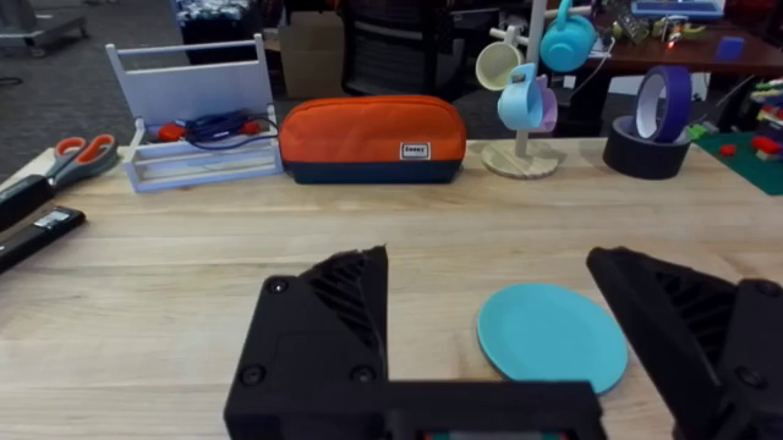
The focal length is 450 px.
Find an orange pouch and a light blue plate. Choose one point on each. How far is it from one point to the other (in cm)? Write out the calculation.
Orange pouch: at (368, 139), depth ≈ 54.1 cm
Light blue plate: at (551, 336), depth ≈ 36.2 cm
Gap across the image ≈ 24.9 cm
Depth gap = 54.1 - 36.2 = 17.9 cm
Distance = √(gap across the image² + depth gap²) = √(24.9² + 17.9²) = 30.7 cm
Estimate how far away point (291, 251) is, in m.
0.462
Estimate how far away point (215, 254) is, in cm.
45.8
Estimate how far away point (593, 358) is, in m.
0.343
